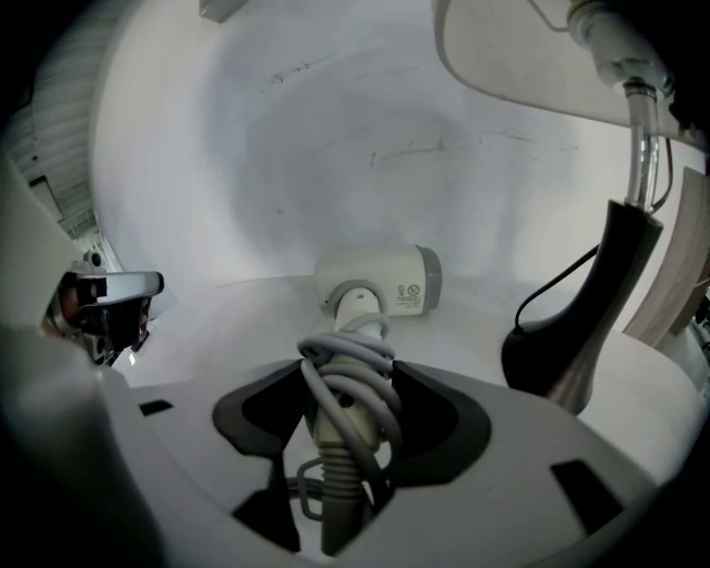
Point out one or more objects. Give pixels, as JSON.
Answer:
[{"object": "grey cord", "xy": [346, 373]}]

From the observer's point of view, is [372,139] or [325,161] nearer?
[372,139]

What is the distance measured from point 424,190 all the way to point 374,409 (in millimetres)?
223

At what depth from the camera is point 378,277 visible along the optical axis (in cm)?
12.4

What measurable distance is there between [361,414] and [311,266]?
0.257 m

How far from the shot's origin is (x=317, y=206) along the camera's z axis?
9.00 inches

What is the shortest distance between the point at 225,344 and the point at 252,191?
0.813ft

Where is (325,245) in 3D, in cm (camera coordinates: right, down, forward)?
(-4.4, -5.8, 26.5)

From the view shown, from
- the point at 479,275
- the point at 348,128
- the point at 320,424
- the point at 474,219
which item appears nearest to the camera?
the point at 320,424

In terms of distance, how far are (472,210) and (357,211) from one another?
152 mm

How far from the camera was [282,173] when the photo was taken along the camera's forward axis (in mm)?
209

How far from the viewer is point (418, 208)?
19.6 centimetres

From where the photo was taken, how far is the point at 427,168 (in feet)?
0.542

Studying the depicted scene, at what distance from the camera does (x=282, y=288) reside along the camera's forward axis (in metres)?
0.289

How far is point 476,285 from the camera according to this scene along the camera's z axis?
203 mm

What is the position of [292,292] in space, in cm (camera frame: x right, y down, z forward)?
(-10.3, 1.9, 27.2)

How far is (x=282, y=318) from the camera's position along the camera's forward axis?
22.4 centimetres

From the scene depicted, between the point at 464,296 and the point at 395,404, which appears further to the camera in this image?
the point at 464,296
